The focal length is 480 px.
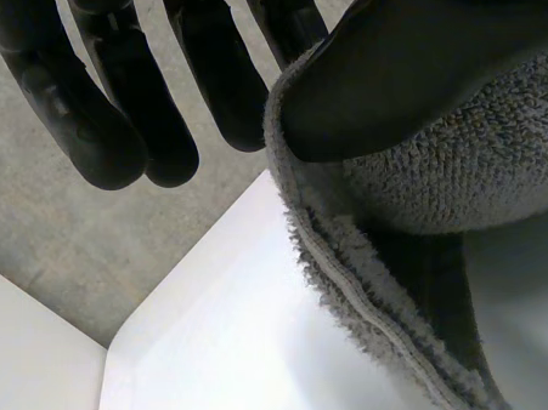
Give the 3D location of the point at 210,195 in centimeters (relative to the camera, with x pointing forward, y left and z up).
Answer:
(67.7, 9.1, 1.3)

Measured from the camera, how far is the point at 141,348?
559 mm

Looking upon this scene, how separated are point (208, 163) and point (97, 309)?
26.4cm

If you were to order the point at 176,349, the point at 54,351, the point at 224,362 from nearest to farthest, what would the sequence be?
1. the point at 224,362
2. the point at 176,349
3. the point at 54,351

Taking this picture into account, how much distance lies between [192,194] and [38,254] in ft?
0.739

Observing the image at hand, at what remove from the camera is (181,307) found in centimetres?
54.8

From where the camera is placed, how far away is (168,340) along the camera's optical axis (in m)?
0.510

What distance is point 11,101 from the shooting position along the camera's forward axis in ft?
1.906

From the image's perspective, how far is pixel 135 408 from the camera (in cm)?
46.0

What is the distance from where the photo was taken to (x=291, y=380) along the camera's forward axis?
0.312 metres

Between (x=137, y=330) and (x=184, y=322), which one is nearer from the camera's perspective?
(x=184, y=322)

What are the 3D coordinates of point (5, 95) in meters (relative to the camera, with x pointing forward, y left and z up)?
(0.578, 0.340, 0.139)

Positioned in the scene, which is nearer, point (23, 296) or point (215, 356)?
point (215, 356)

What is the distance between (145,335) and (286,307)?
27.2cm

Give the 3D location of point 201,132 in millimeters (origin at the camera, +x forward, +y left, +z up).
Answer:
(652, 101, 100)

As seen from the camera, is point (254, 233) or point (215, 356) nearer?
point (215, 356)

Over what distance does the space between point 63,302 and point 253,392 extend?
430 millimetres

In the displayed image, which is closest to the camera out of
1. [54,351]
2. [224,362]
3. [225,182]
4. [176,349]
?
[224,362]

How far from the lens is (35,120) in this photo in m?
0.594

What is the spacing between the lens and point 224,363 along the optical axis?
38.9 cm

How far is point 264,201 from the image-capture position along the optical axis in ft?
1.927

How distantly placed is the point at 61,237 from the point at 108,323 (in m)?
0.144

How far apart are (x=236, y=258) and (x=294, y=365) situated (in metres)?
0.219
